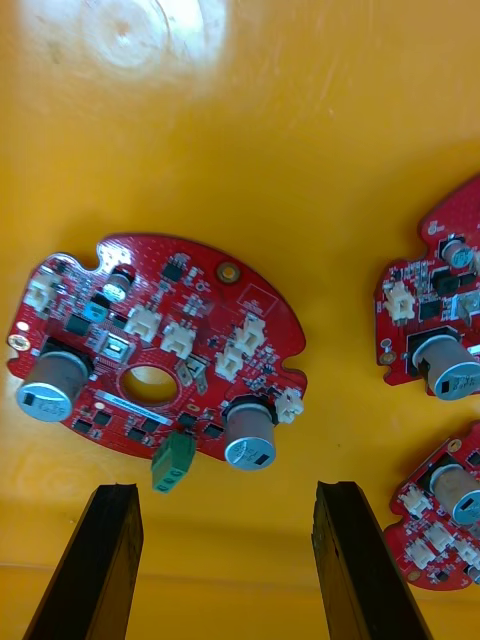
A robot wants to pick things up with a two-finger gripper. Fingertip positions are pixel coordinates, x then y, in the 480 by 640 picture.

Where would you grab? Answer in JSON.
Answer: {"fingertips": [[248, 382], [281, 453]]}

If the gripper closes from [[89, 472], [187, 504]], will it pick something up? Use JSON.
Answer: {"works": false, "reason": "misses"}

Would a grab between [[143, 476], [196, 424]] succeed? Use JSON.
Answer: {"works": true}

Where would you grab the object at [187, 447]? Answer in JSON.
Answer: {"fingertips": [[131, 436], [209, 470]]}

